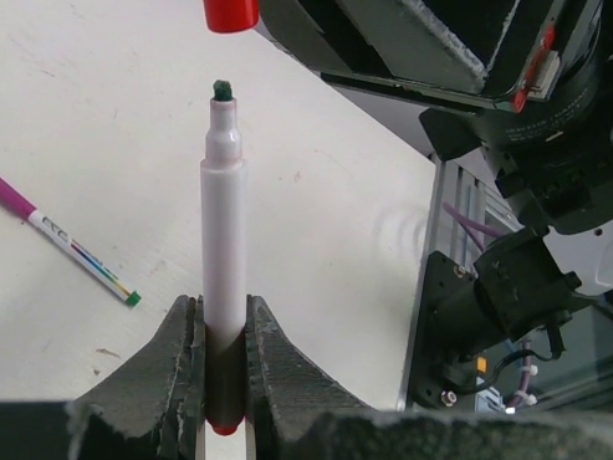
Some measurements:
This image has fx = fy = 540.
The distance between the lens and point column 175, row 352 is 0.099 meters.
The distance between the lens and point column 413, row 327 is 0.540 meters.
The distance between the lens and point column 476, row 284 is 0.529 meters.
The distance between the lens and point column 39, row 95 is 0.432 meters.
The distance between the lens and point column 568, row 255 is 0.451 meters.
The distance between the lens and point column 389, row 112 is 0.754 meters.
